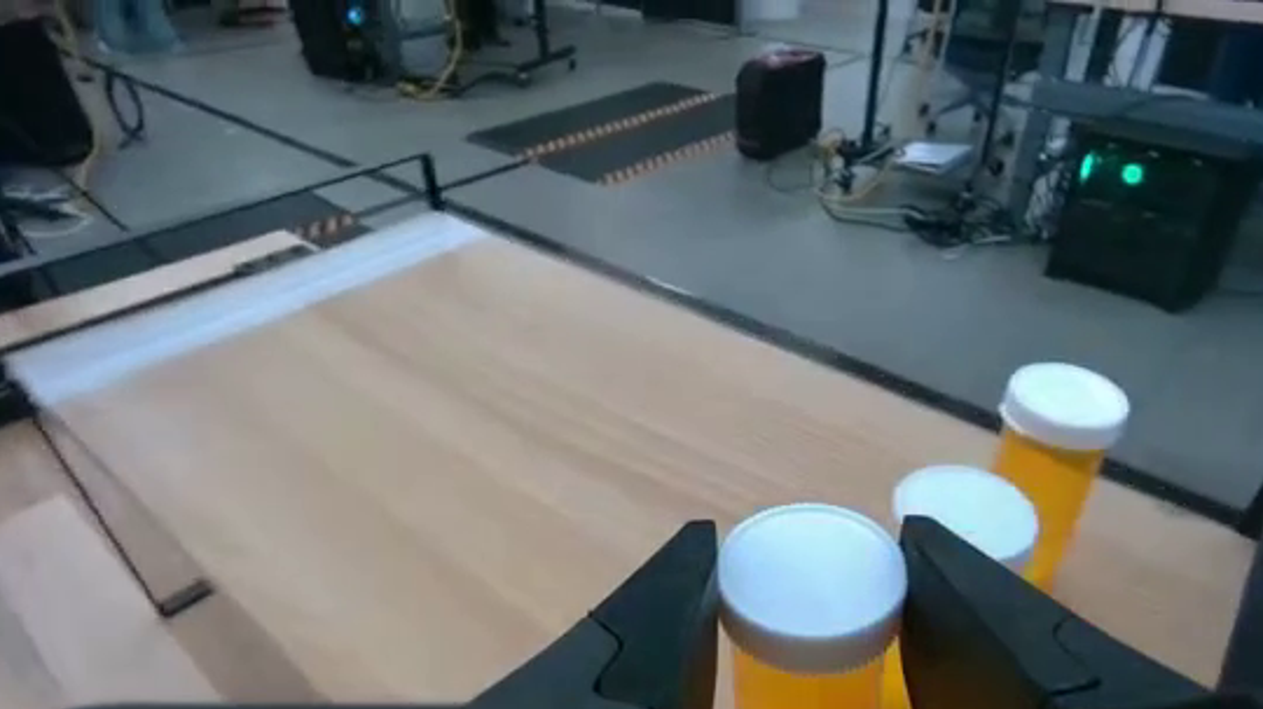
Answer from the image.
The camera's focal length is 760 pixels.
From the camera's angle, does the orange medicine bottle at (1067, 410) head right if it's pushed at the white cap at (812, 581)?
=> No.
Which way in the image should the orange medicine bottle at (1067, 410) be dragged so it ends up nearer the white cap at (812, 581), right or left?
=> Left.
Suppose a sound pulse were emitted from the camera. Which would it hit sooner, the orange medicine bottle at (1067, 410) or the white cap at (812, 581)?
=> The white cap.
